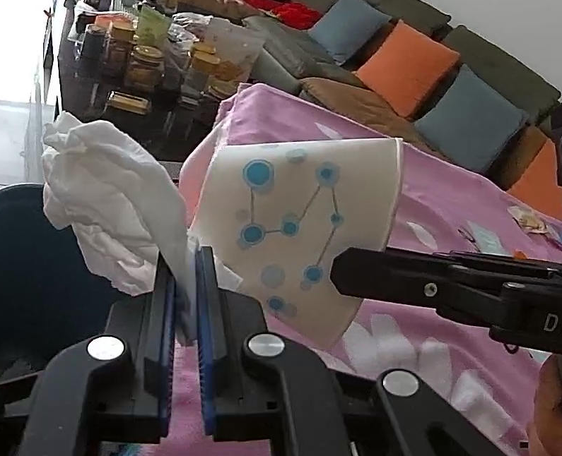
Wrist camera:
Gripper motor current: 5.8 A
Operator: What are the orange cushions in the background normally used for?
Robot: Resting or leaning on
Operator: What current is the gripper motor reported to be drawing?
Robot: 5.8 A
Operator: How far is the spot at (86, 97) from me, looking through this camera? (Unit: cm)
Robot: The estimated depth of the spot at (86, 97) from the camera is 101.4 centimeters.
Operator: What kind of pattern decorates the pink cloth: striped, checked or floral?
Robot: Floral
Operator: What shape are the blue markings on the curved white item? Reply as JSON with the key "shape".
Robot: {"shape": "circle"}
